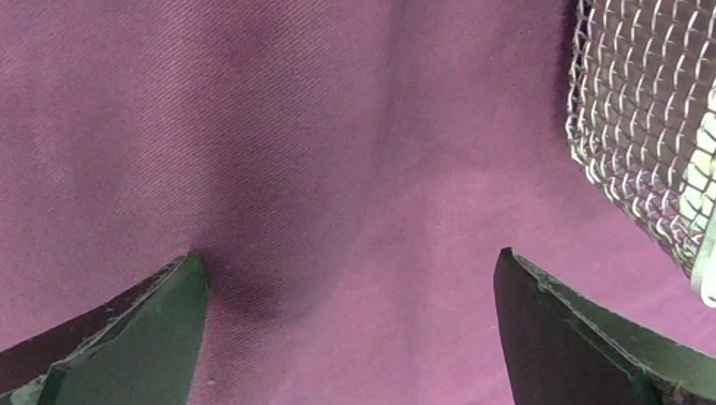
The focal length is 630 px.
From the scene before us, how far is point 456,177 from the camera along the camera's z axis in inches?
7.57

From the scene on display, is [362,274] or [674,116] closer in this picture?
[674,116]

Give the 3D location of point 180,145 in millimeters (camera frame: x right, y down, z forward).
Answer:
(-39, -13, 141)

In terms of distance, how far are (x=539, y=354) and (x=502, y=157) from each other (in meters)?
0.094

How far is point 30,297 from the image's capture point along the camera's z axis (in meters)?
0.143

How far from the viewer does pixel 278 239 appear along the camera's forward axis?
0.170 metres

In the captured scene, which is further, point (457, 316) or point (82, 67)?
point (457, 316)

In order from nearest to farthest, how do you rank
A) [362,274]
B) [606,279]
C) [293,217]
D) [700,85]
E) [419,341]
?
[700,85] < [293,217] < [362,274] < [419,341] < [606,279]

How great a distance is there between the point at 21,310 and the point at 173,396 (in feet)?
0.160

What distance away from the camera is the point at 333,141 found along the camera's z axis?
16.1cm

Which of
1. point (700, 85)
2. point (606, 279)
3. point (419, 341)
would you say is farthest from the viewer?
point (606, 279)

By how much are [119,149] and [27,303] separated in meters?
0.043

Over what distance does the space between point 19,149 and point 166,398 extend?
0.185 ft

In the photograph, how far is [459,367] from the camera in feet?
0.847

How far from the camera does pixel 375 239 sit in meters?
0.189

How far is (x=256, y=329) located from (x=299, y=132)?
6.4 centimetres

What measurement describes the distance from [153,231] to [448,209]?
0.092 m

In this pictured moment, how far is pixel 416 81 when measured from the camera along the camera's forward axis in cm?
16.4

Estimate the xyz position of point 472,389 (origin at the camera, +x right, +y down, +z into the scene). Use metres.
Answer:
(0.050, 0.081, 0.275)

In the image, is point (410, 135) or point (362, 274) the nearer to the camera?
point (410, 135)

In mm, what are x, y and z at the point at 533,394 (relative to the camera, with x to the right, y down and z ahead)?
(33, 36, 119)

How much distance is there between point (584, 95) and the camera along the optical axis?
7.07 inches

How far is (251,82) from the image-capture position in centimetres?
14.0
